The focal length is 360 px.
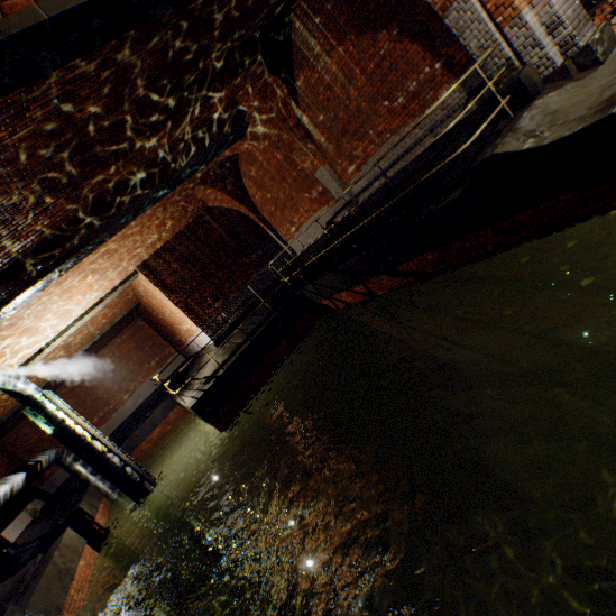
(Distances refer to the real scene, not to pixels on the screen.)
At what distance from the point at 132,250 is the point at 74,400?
41.1ft

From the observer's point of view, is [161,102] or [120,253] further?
[120,253]

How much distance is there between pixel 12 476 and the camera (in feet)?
30.5

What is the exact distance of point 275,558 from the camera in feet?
34.0

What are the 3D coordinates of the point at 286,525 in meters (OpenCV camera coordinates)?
(-0.69, 6.76, 10.73)

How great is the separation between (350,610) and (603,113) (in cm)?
986

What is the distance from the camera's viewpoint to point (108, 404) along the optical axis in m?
19.6

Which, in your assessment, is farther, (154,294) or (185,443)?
(185,443)

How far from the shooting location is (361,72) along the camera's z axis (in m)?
8.17

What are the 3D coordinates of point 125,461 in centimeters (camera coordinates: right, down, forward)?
(-585, 491, 1090)

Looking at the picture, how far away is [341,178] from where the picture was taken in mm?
10661

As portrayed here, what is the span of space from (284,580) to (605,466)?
8.10 meters

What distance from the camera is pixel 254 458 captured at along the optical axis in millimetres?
10639

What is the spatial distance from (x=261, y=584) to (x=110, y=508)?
7.48m

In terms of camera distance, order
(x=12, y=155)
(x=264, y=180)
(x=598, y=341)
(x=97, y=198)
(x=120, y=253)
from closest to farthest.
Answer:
(x=12, y=155), (x=598, y=341), (x=97, y=198), (x=120, y=253), (x=264, y=180)

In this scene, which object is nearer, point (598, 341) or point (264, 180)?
point (598, 341)

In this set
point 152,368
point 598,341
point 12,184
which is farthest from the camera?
point 152,368

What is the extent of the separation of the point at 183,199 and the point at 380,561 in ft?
38.5

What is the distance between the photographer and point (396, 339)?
1051 centimetres

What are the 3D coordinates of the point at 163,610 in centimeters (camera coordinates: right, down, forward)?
(-431, 898, 994)

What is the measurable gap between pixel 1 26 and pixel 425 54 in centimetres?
677

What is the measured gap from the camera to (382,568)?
315 inches

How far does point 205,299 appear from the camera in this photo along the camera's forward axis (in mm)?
13212
